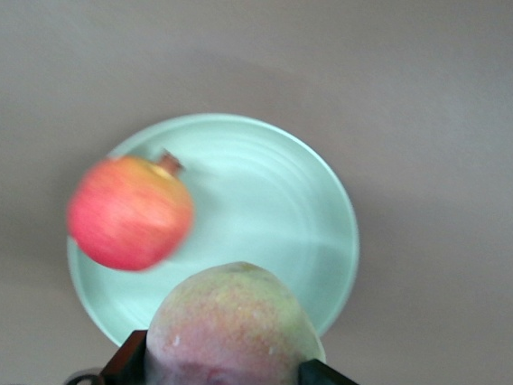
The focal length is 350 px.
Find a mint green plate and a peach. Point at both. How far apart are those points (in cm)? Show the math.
Mint green plate: at (275, 210), depth ~ 28.8 cm
Peach: at (231, 334), depth ~ 11.8 cm
Difference in the image plane ~ 5.2 cm
Depth difference = 28.8 - 11.8 = 17.0 cm
Total distance = sqrt(difference in the image plane**2 + depth difference**2) = sqrt(5.2**2 + 17.0**2) = 17.8 cm
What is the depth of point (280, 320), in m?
0.12
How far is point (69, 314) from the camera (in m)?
0.30
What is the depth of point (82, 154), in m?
0.27
